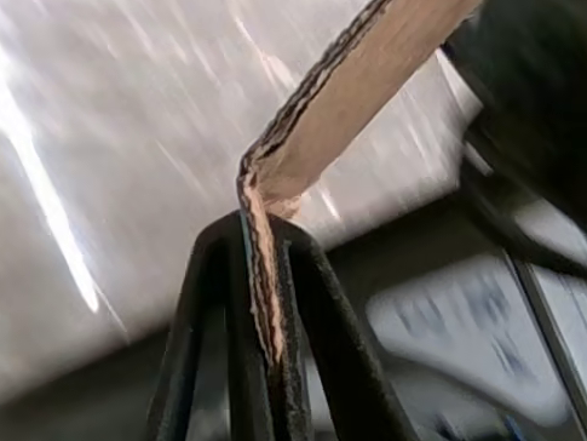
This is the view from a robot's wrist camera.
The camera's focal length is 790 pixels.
- Distance from camera: which is greater, the spot at pixel (95, 222) or the spot at pixel (7, 268)?
- The spot at pixel (95, 222)
- The spot at pixel (193, 125) is how far from the camera? Roughly is fine.
- 0.41 m
- Work out how far the spot at pixel (10, 129) is from the camera's viewpoint. Roughly is fine.
- 0.29 m
